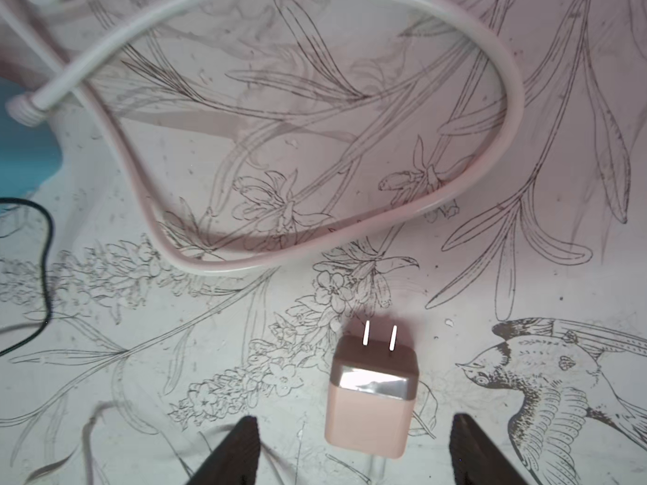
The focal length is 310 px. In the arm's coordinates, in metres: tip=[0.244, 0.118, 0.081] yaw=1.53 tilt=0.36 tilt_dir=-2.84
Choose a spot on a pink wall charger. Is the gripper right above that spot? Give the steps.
Pink wall charger: at (371, 401)
Spot straight below the gripper: (369, 357)
Offset right in the image ~ 0.002 m
Offset up in the image ~ -0.018 m
Image right, in the arm's axes = (cos(yaw), sin(yaw)) = (cos(1.53), sin(1.53)) = (0.041, 0.999)
Image up, in the arm's axes = (-sin(yaw), cos(yaw)) = (-0.999, 0.041)
Move = offset right * image right + offset up * image up = 0.002 * (0.041, 0.999) + (-0.018) * (-0.999, 0.041) = (0.018, 0.001) m
Target = tip + move = (0.244, 0.118) + (0.018, 0.001) = (0.262, 0.119) m
Distance to move = sqrt(0.018**2 + 0.001**2) = 0.018 m
Lined up (within 0.02 m)? 0.018 < 0.02, so yes
